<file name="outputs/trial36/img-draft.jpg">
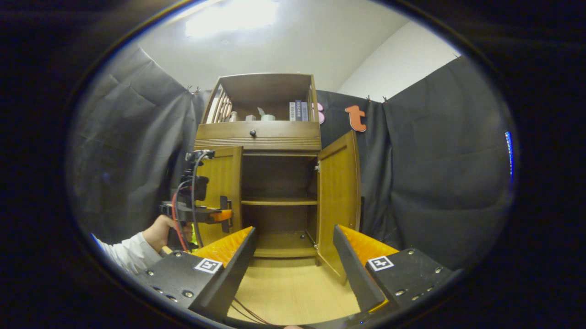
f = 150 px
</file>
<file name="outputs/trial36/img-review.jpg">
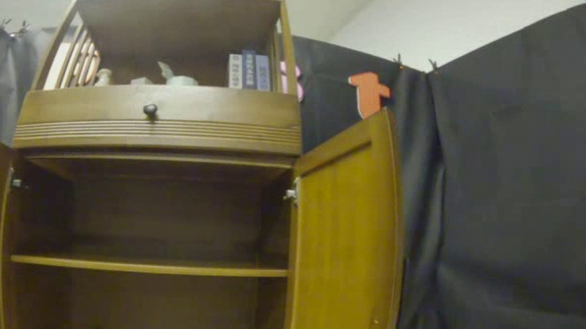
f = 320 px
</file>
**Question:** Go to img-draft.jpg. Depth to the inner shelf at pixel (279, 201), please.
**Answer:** From where the picture was taken, the inner shelf at pixel (279, 201) is about 0.596m away.

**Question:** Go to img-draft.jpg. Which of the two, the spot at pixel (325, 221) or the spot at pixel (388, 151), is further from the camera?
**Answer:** Of the spot at pixel (325, 221) and the spot at pixel (388, 151), the one with the larger depth is the spot at pixel (388, 151).

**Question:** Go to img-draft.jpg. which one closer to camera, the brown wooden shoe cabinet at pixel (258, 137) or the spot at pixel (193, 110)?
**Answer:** Between the spot at pixel (193, 110) and the brown wooden shoe cabinet at pixel (258, 137), the nearer to the camera turns out to be the brown wooden shoe cabinet at pixel (258, 137).

